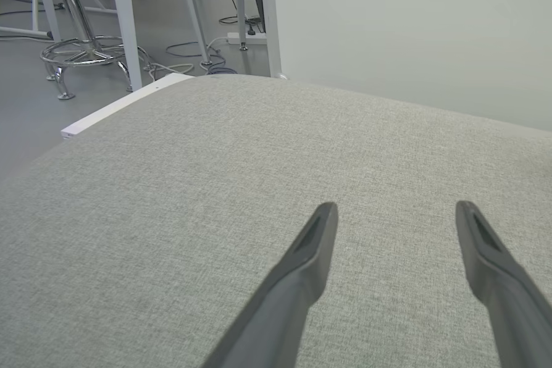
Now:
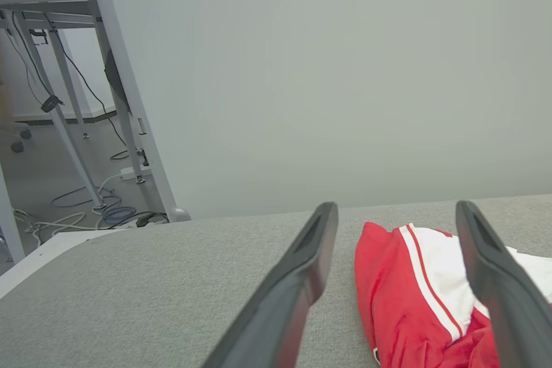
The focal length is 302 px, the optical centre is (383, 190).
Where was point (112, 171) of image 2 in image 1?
[220, 33]
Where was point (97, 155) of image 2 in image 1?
[208, 15]
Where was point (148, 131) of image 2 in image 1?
out of view
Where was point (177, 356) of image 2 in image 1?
[292, 194]
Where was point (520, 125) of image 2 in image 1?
out of view
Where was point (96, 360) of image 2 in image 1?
[214, 175]
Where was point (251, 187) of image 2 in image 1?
[357, 70]
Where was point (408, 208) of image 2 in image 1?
[535, 131]
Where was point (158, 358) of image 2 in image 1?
[273, 190]
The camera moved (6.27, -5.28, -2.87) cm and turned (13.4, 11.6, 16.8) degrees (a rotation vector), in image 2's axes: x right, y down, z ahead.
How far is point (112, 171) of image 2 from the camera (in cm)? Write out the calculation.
In image 1: (220, 33)
Lens distortion: too large to triangulate
Estimated depth ≈ 155.4 cm
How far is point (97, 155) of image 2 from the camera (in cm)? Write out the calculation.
In image 1: (208, 15)
Lens distortion: too large to triangulate
Estimated depth ≈ 176.6 cm
